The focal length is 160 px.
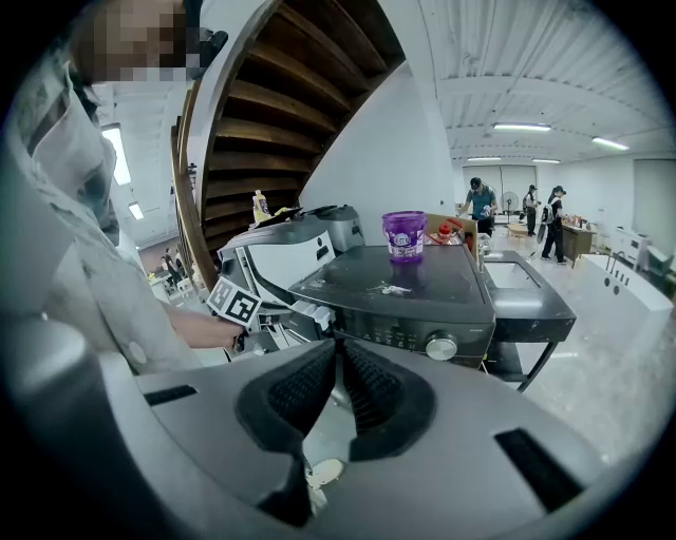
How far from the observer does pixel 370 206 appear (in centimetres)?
167.8

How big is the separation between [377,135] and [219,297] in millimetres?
1889

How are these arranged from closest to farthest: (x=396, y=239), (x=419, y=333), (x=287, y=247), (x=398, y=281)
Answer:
(x=419, y=333), (x=398, y=281), (x=396, y=239), (x=287, y=247)

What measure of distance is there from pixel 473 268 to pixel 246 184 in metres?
1.971

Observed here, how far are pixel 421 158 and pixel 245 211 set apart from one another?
2.015 metres

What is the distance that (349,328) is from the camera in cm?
41.5

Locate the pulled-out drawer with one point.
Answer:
[302,313]

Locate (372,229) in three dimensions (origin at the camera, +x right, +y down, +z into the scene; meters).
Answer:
(0.368, -0.434, 1.765)

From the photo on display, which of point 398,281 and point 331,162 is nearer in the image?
point 398,281

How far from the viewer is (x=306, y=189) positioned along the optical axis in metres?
1.981

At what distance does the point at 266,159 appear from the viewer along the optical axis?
1.339m

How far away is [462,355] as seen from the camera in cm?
28.3

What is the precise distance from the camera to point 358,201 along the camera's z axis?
1.719 meters

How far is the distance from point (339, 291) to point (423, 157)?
1606 mm

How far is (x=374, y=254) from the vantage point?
76.6cm

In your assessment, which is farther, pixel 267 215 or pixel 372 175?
pixel 372 175

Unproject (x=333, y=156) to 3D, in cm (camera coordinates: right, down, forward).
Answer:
(-8.0, -130.1, 164.4)

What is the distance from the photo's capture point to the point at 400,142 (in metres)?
1.284
